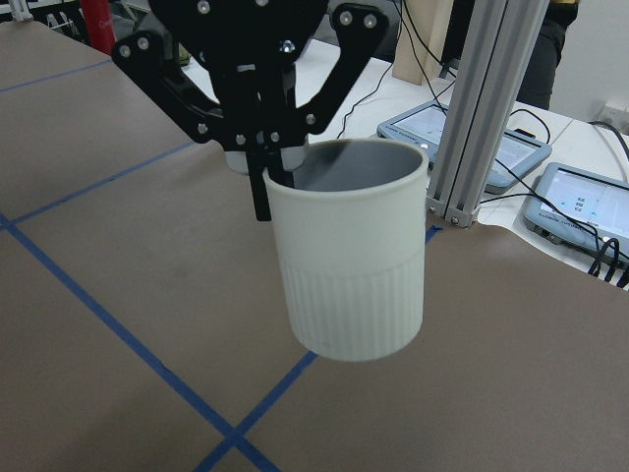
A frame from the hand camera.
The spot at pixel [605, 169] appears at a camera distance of 0.92 m.
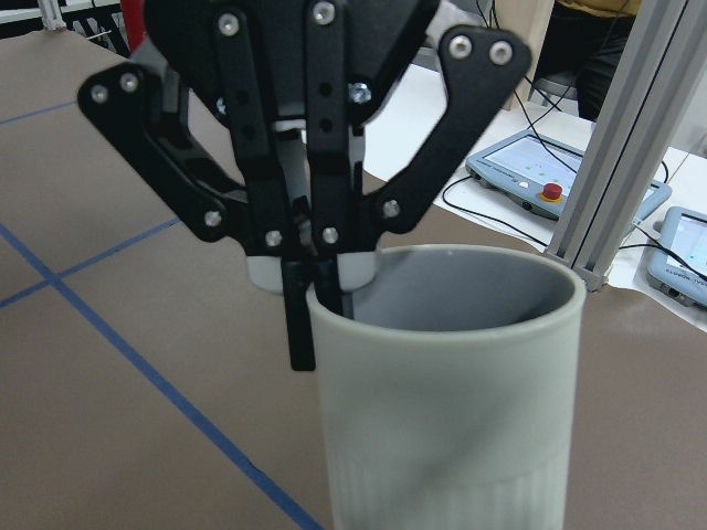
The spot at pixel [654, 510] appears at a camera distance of 0.37 m.
